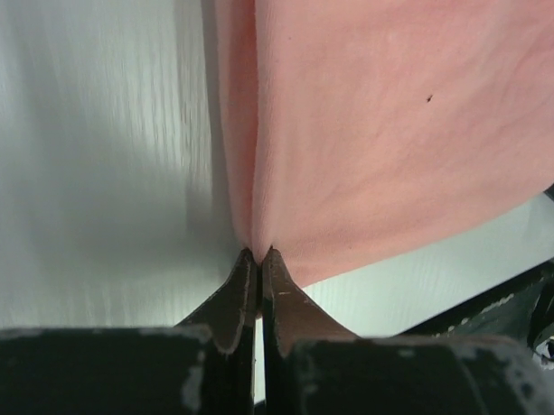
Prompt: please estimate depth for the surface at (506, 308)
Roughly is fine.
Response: 317 millimeters.

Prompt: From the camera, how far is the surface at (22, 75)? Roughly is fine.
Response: 92 millimeters.

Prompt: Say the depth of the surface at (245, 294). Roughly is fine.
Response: 98 millimeters.

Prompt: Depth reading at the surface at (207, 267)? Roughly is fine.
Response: 143 millimeters.

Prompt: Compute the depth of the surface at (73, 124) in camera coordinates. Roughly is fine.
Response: 102 millimeters.

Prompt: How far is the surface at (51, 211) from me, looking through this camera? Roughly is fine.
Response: 107 millimeters.

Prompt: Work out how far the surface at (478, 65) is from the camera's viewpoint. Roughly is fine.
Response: 167 millimeters.

